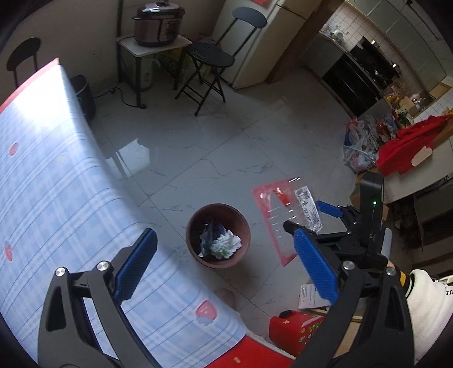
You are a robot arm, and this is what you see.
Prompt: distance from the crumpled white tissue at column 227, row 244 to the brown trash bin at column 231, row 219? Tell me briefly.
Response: Somewhere around 11.3cm.

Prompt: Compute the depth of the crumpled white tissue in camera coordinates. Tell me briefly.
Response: Somewhere near 69.1cm.

